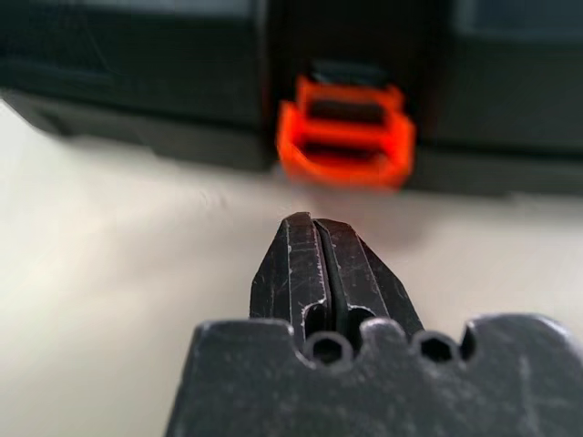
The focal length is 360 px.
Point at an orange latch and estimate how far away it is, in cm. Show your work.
Pixel: (344, 134)
Edges: (279, 127), (413, 140)
Size in pixels = √((413 − 279)² + (140 − 127)²) = 135 px
Real size ≈ 3.2 cm
Depth = focal length × real size ÷ size in pixels = 360 × 3.2 ÷ 135 = 8.5 cm
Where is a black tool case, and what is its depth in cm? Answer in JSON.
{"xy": [187, 79], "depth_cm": 8.4}
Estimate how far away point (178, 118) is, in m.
0.097
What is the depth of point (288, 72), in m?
0.086
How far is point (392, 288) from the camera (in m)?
0.067
